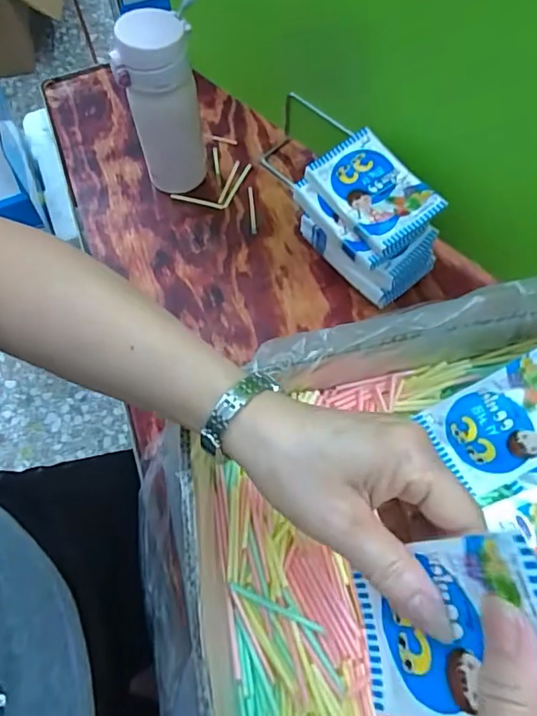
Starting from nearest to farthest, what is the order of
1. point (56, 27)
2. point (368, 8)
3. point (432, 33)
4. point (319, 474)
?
point (319, 474)
point (368, 8)
point (432, 33)
point (56, 27)

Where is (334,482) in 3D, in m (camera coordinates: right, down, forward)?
(0.026, 0.050, 0.252)

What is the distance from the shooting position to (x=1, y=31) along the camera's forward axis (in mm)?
1227

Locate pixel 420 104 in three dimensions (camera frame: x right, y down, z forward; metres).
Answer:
(0.194, -0.339, 0.685)

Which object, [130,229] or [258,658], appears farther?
[130,229]

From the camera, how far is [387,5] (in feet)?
1.67

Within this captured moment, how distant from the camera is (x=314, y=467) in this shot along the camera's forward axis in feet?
0.83

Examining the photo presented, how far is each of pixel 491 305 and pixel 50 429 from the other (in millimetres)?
985

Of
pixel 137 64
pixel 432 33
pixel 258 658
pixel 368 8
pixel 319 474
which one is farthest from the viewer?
pixel 432 33

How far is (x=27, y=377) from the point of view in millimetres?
1154

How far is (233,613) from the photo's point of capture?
14.79 inches

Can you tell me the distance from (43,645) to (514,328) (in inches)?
14.81

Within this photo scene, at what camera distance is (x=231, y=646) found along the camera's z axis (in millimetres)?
365

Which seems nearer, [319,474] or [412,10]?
[319,474]

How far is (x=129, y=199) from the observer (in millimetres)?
592

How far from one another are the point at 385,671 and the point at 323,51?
577mm

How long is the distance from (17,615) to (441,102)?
71.0cm

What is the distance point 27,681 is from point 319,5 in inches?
23.48

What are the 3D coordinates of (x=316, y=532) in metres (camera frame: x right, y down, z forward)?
(0.019, 0.073, 0.258)

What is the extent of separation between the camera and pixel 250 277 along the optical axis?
564 millimetres

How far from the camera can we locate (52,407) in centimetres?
113.8

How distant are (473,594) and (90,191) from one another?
21.50 inches

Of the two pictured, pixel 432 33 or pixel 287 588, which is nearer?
pixel 287 588
